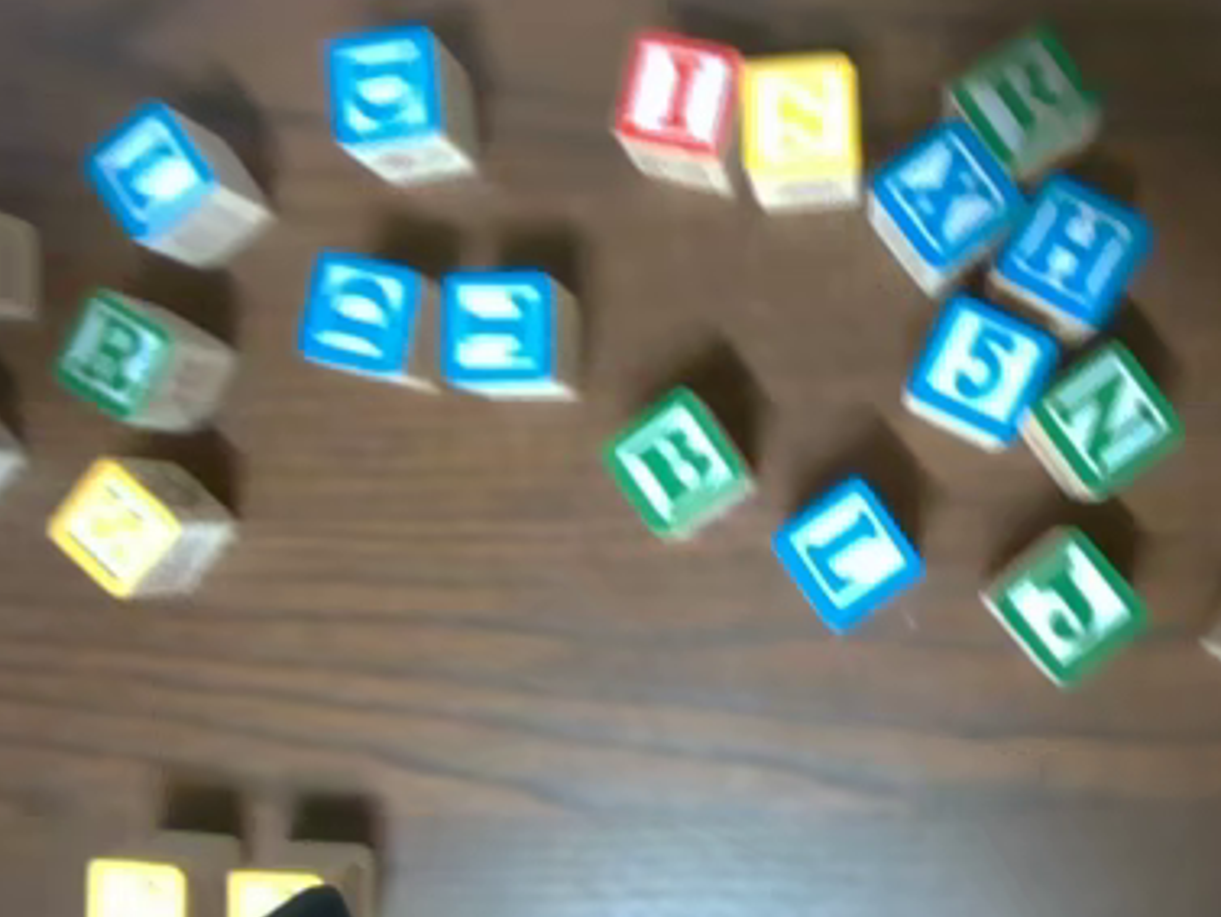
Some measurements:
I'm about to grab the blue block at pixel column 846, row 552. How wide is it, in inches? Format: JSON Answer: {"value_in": 1.2}
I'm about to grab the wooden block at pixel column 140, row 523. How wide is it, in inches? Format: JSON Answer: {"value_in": 1.8}
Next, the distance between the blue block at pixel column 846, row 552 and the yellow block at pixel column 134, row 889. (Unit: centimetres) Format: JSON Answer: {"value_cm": 23.0}
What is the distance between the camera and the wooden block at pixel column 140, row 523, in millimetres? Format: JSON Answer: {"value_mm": 302}
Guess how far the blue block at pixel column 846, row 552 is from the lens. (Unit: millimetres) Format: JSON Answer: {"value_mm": 281}
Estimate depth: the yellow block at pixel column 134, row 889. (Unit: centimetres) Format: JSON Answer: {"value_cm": 30.6}
